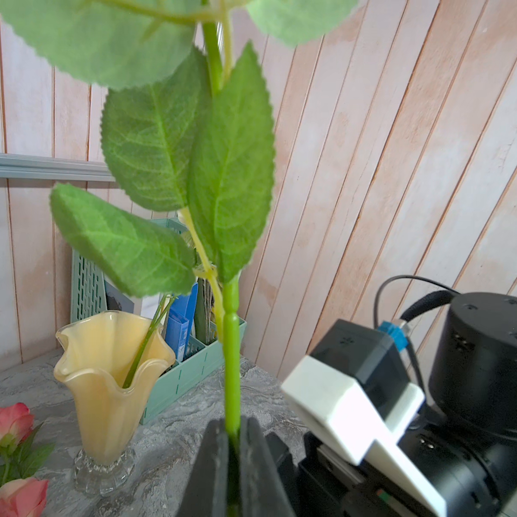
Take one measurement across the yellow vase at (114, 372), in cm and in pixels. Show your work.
Physical size ~ 23.7 cm
Edges: (103, 312), (133, 464)
Size in pixels = sqrt((133 - 103)**2 + (464 - 312)**2) = 155 px
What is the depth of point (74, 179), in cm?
54.6
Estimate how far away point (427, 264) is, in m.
0.561
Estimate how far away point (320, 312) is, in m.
0.684
